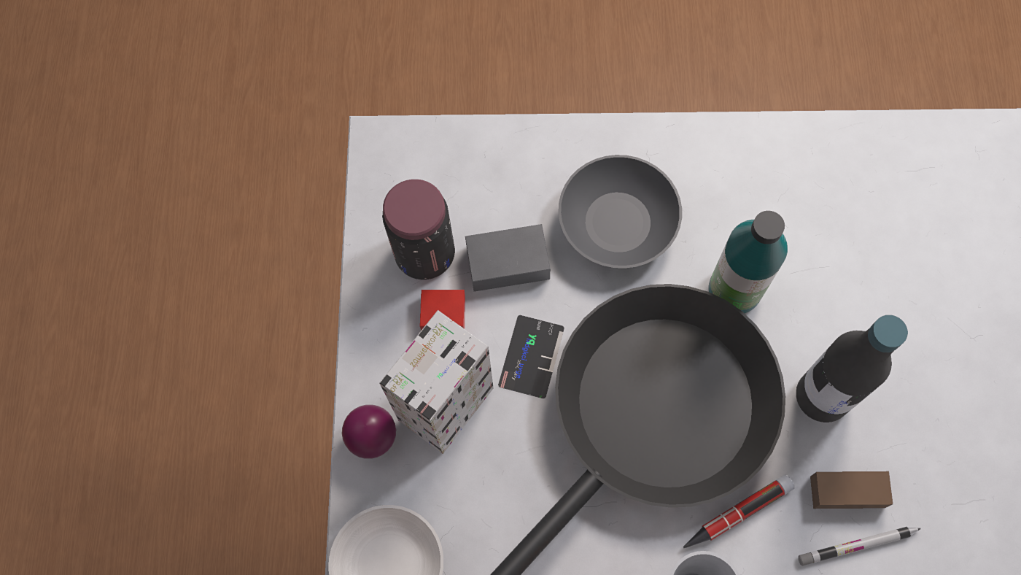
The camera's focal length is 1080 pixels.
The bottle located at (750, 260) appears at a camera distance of 42.3 inches.
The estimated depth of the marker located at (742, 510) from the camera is 43.8 inches.
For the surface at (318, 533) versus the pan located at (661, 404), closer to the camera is the pan located at (661, 404).
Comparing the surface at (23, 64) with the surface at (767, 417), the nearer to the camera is the surface at (767, 417).
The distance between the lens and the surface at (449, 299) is 46.8 inches.
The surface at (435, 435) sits 42.1 inches from the camera.
